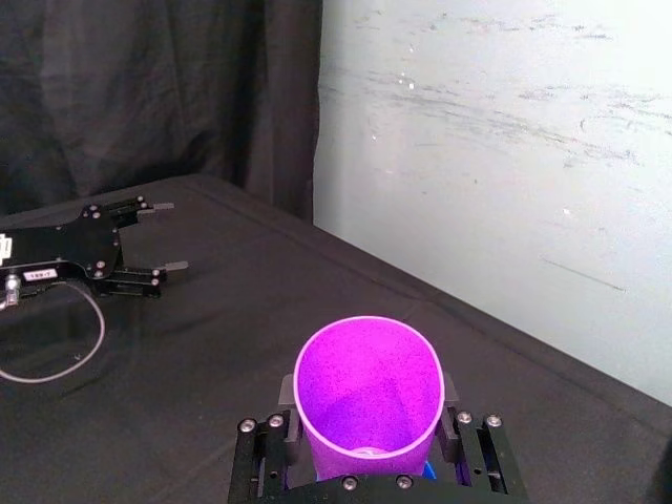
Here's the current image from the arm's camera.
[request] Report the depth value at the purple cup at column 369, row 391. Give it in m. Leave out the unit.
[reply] 0.187
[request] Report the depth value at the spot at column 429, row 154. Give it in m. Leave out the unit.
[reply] 0.763
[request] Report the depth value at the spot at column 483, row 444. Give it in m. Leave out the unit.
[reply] 0.150
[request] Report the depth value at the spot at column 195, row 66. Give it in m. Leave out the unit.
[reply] 0.707
